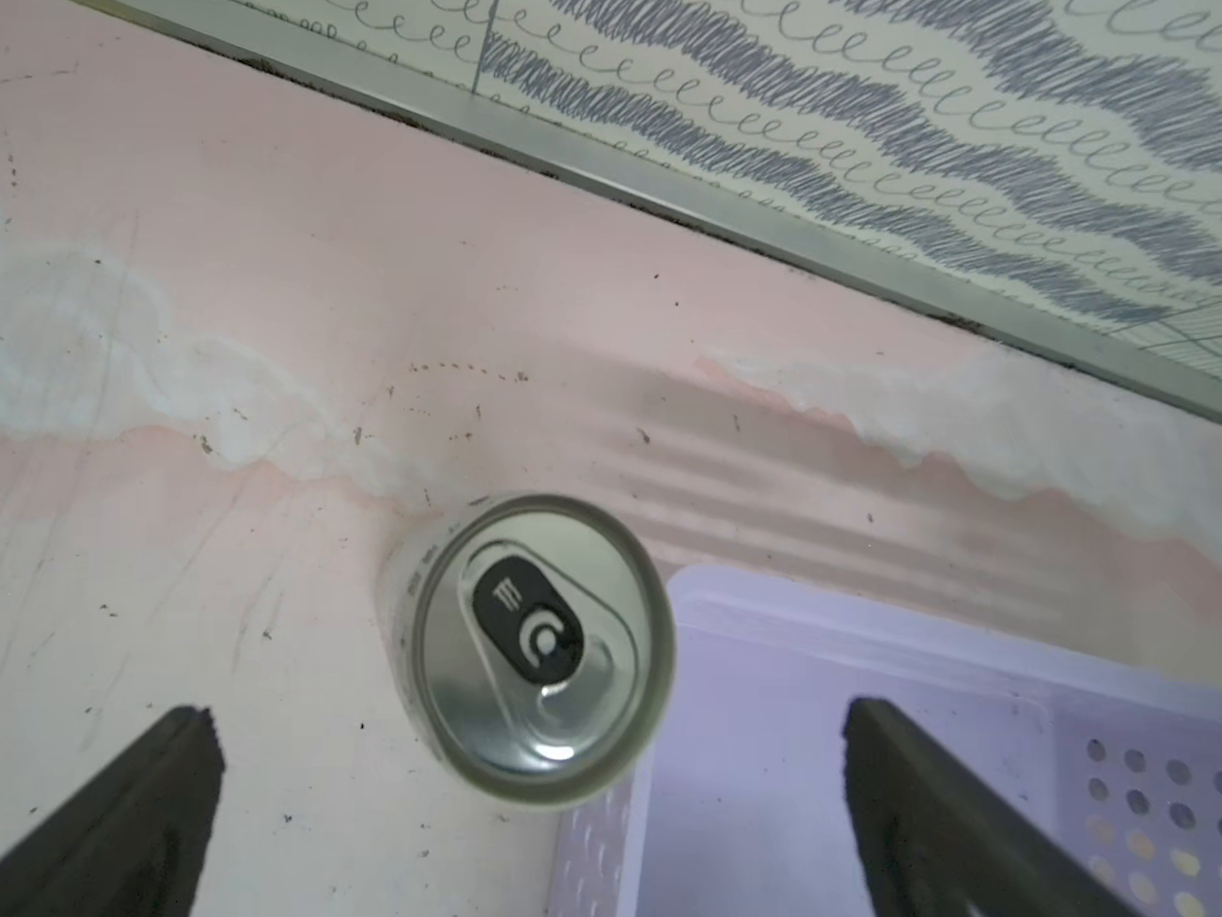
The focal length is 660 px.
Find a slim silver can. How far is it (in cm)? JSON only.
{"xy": [524, 610], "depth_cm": 12.9}
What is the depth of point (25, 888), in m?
0.063
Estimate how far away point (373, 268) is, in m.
0.289
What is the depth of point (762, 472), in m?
0.311
